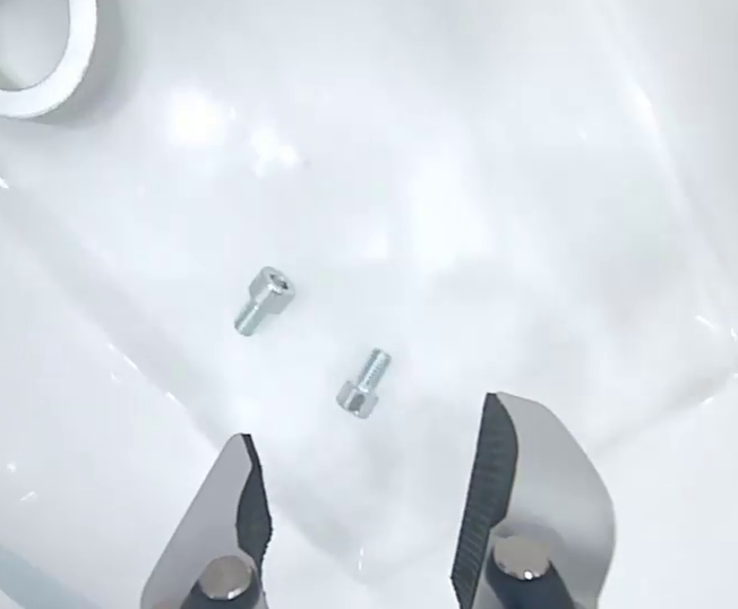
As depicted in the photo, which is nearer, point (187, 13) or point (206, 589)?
point (206, 589)

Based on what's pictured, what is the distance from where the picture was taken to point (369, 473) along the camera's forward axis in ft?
0.680

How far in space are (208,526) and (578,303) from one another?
0.141 metres

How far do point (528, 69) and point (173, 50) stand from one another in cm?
10.3

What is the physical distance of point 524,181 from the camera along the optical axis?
6.91 inches

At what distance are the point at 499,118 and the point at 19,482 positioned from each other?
0.746 ft

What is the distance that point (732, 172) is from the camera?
17.0 centimetres

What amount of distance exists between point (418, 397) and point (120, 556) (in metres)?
0.147

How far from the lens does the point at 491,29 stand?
16.4 cm

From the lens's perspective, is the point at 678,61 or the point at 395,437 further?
the point at 395,437

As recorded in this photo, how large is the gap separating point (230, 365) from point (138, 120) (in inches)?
3.27

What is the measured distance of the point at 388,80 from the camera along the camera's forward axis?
0.170 m

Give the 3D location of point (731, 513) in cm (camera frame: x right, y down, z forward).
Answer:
(14.9, 8.5, 20.1)

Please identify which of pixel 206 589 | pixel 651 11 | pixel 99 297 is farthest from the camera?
pixel 99 297

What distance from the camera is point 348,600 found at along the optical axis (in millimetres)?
222

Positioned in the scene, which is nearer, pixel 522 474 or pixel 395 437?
pixel 522 474

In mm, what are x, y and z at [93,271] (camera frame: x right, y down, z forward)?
(-95, -10, 193)

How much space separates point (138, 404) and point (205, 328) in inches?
1.65

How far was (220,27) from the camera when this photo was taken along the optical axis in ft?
0.557

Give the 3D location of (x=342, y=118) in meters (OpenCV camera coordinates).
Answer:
(-0.008, -0.054, 0.174)

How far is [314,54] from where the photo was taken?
17.0 centimetres

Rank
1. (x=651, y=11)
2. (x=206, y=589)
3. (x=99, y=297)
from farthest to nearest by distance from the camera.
(x=99, y=297) → (x=651, y=11) → (x=206, y=589)

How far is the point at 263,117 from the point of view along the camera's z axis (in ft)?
0.576
